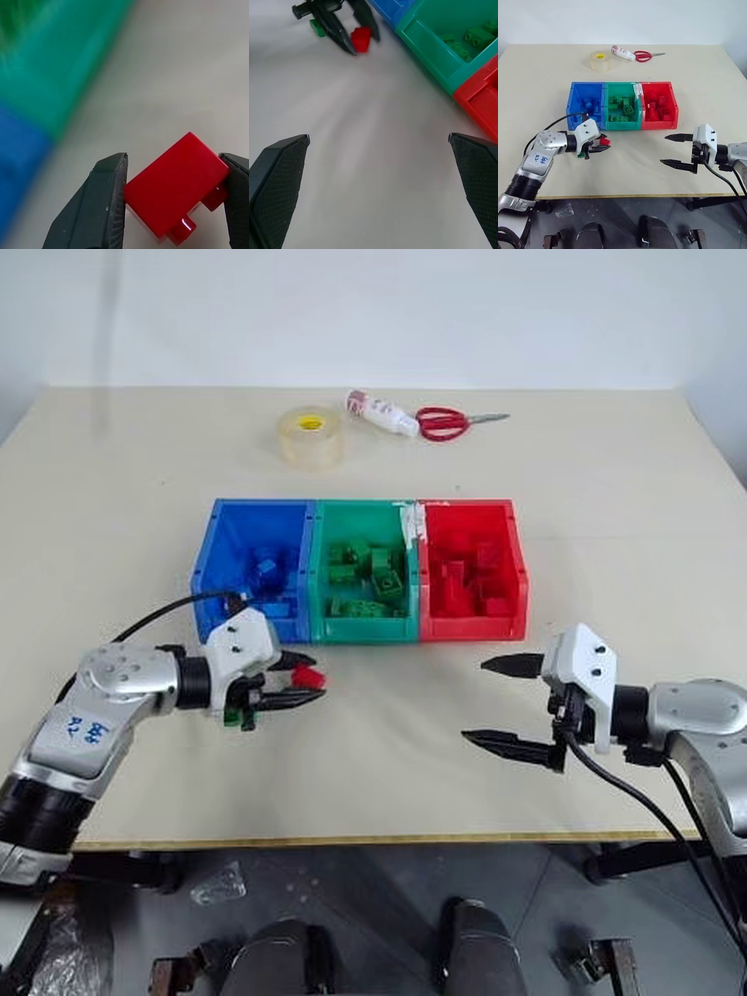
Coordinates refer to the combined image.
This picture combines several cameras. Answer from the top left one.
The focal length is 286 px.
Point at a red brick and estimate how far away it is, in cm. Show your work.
Pixel: (175, 184)
Edges: (143, 223), (214, 153)
Span in the image = sqrt((214 - 143)^2 + (223 - 153)^2) = 100 px
Physical span: about 3.3 cm
Distance = focal length * physical span / span in the image = 286 * 3.3 / 100 = 9.4 cm
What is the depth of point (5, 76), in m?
0.12
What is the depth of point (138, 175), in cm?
9.6
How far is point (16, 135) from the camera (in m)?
0.12
